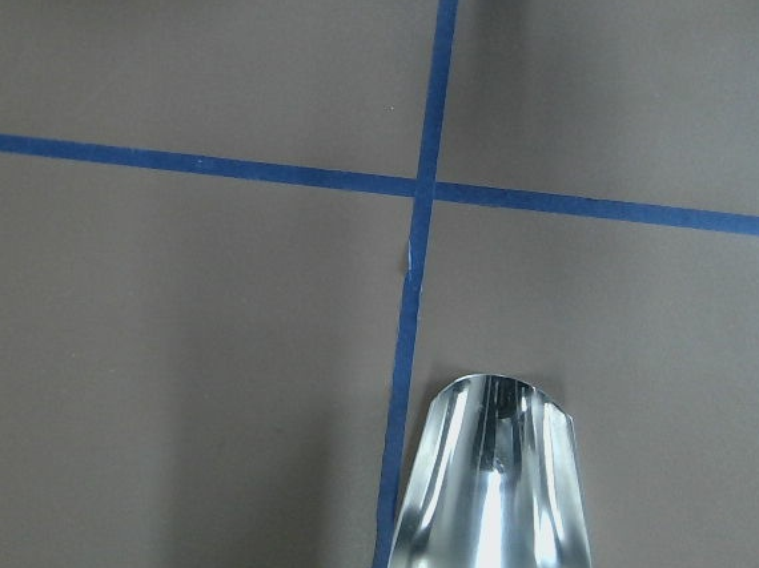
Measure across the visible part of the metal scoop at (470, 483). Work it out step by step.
True size ≈ 8.5 cm
Endpoints: (409, 483), (578, 483)
Size in pixels = 578 − 409 = 169 px
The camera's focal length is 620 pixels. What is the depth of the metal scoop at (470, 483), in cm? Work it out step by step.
Depth = focal length × true size / size in pixels = 620 × 8.5 / 169 = 31.2 cm
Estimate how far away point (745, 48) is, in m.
0.323
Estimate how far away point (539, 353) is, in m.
0.327
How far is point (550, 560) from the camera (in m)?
0.304
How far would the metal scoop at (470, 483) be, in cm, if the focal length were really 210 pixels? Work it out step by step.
Depth = focal length × true size / size in pixels = 210 × 8.5 / 169 = 10.6 cm
